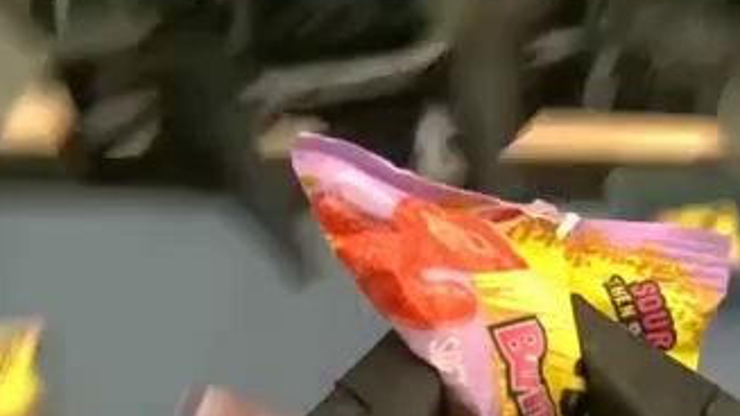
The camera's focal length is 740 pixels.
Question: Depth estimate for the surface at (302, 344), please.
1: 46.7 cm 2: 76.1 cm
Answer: 1

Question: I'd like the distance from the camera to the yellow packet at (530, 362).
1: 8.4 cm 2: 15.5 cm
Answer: 1

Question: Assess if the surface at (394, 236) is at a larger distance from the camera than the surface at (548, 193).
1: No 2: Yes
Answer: 1

